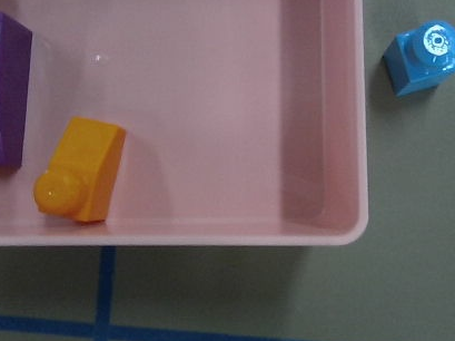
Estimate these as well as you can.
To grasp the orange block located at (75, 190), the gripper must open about 0.042 m.
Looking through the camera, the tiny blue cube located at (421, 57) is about 0.298 m away.
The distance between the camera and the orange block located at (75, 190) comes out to 0.295 m.
